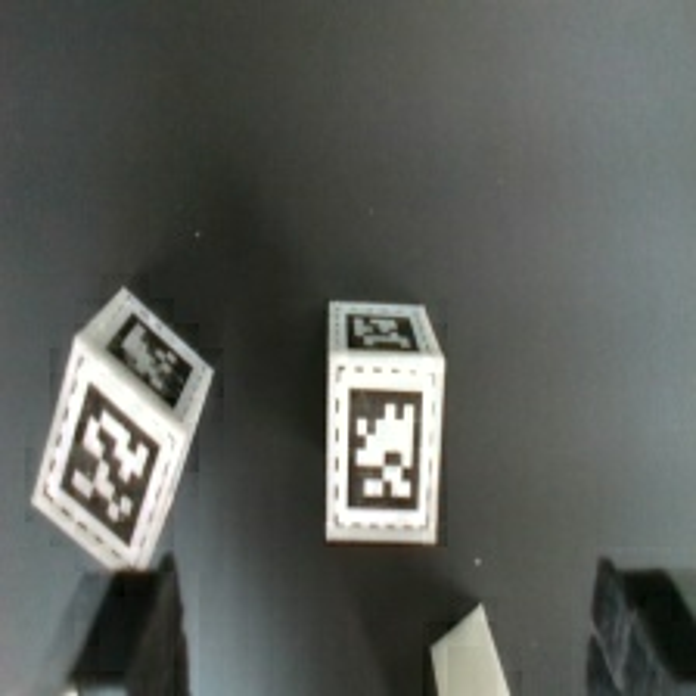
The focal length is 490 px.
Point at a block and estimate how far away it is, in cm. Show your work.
Location: (386, 389)
Endpoints: (327, 422), (439, 422)
Apparent size = 439 - 327 = 112 px
True size ≈ 3.0 cm
Distance = focal length · true size / apparent size = 490 · 3.0 / 112 = 13.1 cm
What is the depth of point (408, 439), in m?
0.132
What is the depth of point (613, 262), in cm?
15.6
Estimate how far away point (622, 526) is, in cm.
17.2
